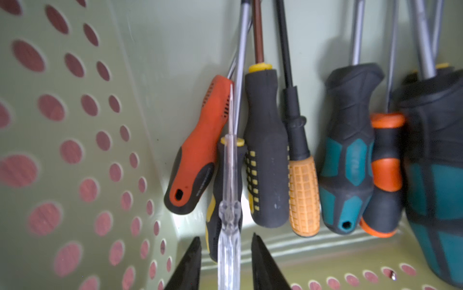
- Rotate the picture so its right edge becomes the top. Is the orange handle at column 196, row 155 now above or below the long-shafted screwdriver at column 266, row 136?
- Below
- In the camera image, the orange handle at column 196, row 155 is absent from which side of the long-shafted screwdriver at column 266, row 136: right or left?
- Right
